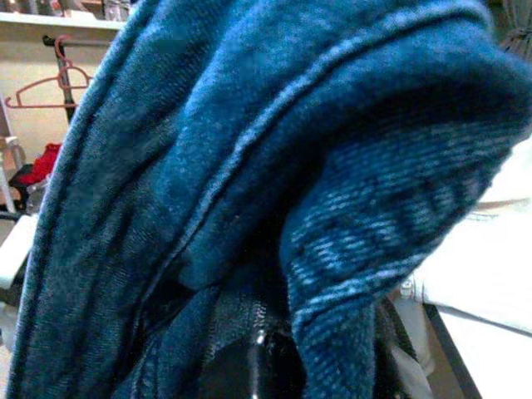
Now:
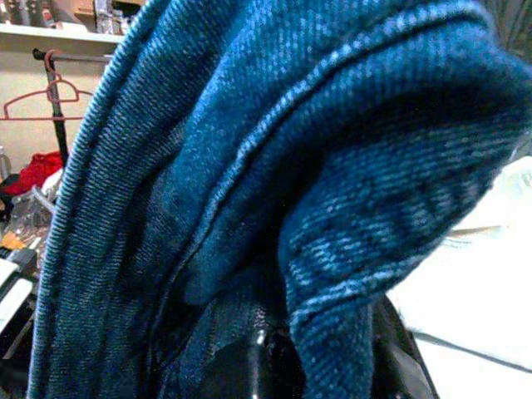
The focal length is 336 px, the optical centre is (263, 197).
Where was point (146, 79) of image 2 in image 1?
moved
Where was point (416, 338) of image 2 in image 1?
[439, 312]
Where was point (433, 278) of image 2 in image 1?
[455, 251]
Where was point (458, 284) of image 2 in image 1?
[482, 257]
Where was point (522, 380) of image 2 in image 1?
out of view
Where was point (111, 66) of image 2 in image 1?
moved
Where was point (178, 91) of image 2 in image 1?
moved
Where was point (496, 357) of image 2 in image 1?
[523, 330]
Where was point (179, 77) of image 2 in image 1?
moved
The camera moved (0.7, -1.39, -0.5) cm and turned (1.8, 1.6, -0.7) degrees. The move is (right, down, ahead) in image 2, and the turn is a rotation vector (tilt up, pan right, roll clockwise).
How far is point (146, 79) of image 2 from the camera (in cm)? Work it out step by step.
In image 1: it moved, so can't triangulate
Estimated depth ≈ 6.2 cm
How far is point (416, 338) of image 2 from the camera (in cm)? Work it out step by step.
In image 1: (439, 312)
Lens distortion: small
With the camera's turn undone = (439, 312) rotated by (-1.8, -1.6, 0.7) degrees = (428, 324)
Shift in y = 324 − 338 = -14 px
Pixels from centre = 324 − 197 = 127 px
Depth = (focal length × move down − pixels from centre × move ahead) / shift = (336 × (-1.39) − 127 × (-0.5)) / (-14) = (-467.04 − (-63.5)) / (-14) = -403.54 / (-14) = 28.8 cm
